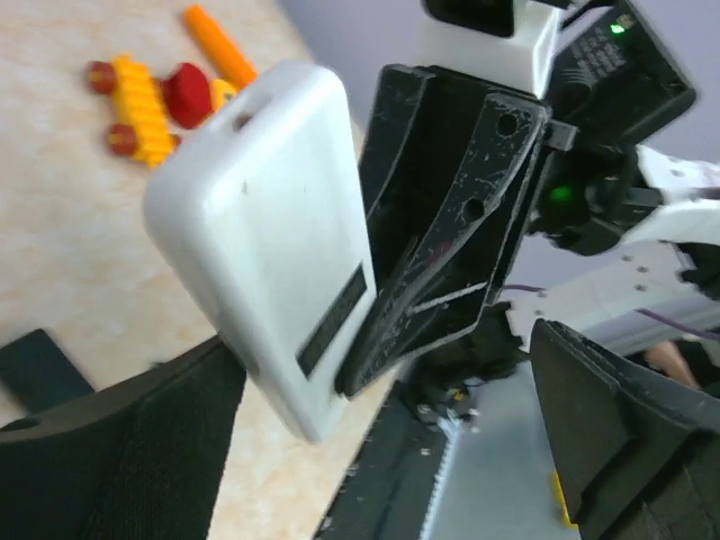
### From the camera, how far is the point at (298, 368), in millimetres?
137 mm

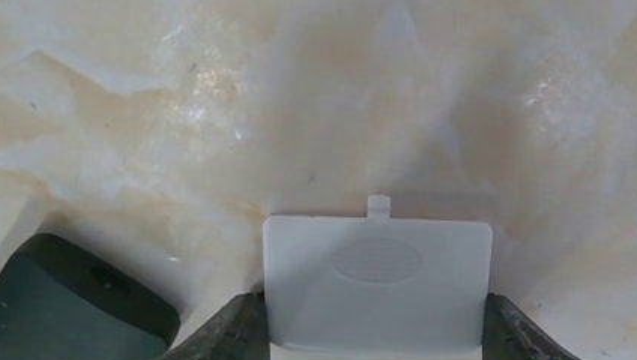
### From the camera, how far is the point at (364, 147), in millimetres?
134 mm

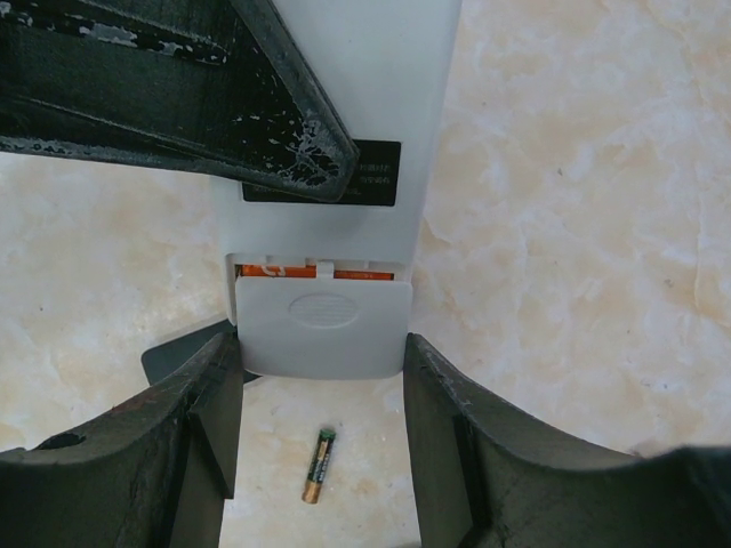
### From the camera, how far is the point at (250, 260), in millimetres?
128 mm

